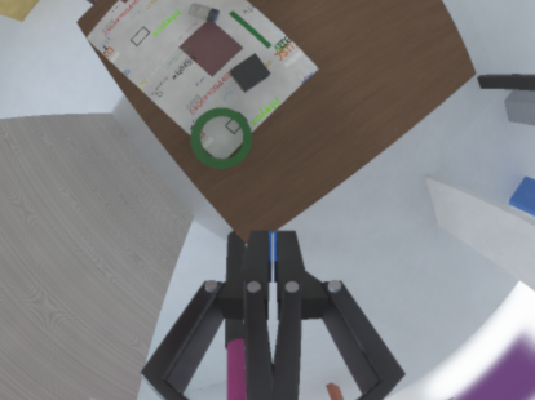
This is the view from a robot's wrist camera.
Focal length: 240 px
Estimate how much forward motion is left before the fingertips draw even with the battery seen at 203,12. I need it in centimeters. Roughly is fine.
33 cm

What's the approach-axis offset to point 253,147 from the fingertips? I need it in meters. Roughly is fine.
0.32 m

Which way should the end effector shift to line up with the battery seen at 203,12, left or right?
Left

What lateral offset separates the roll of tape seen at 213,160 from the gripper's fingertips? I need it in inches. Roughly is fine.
Left 4 in

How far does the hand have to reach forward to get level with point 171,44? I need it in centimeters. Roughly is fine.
34 cm

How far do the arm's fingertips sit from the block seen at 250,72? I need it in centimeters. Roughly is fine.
32 cm

